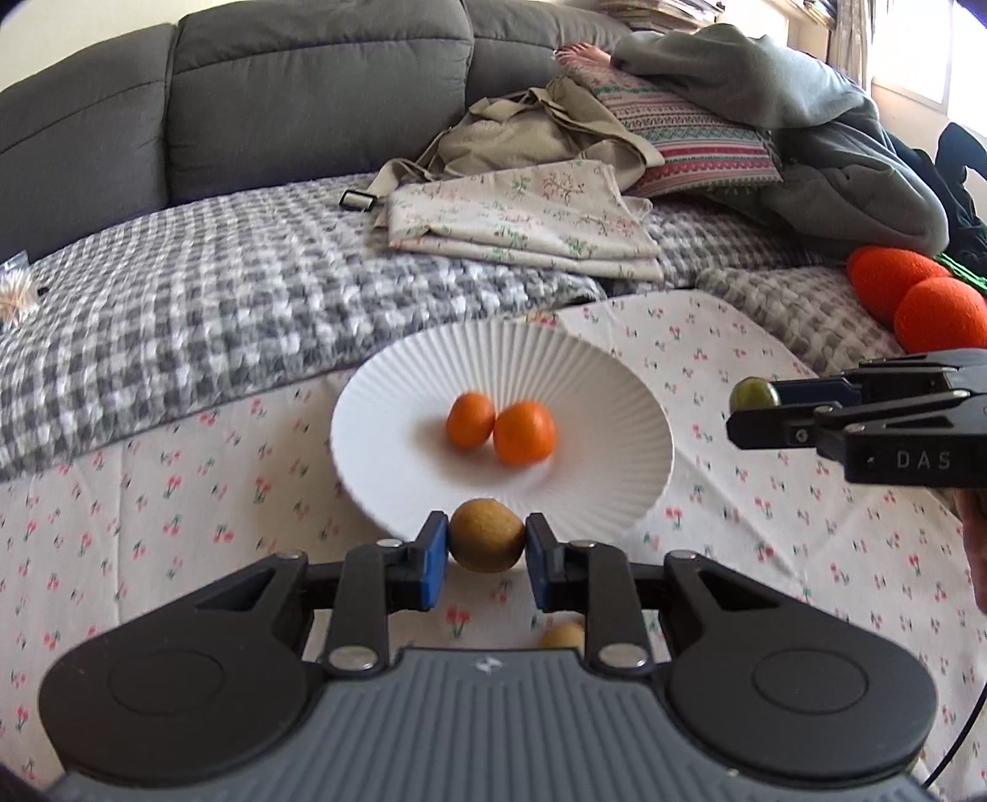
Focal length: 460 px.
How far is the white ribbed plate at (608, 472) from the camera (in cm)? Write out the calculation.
Actual size ≈ 21.3 cm
Edge pixels: (330, 429), (670, 431)
Size in the image = sqrt((670 - 330)^2 + (431 - 429)^2) = 340 px
Distance = focal length * actual size / size in the image = 460 * 21.3 / 340 = 28.8 cm
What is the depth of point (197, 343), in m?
0.32
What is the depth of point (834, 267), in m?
0.53
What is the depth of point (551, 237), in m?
0.48
